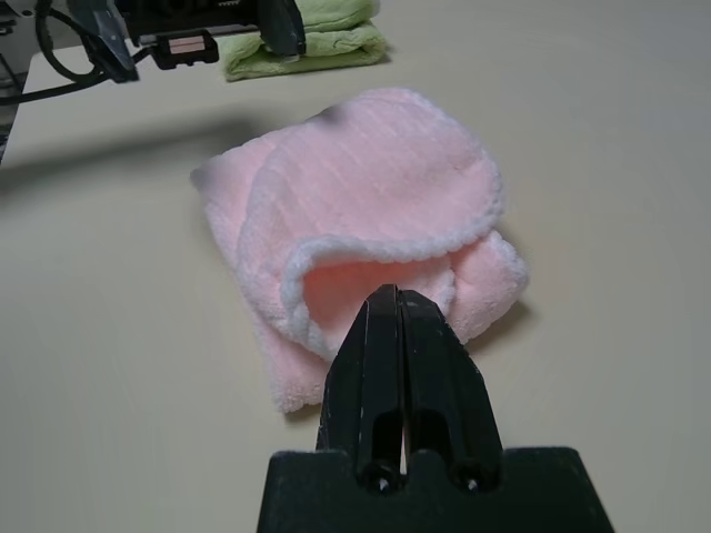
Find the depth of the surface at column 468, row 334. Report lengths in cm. 20.2 centimeters.
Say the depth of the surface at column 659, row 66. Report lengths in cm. 45.4 centimeters.
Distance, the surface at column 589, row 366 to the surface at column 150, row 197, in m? 0.280 meters.
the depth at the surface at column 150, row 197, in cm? 29.8 centimeters.
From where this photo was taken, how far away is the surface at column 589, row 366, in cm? 19.1 centimeters.
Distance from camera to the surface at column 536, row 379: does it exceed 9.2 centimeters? Yes.
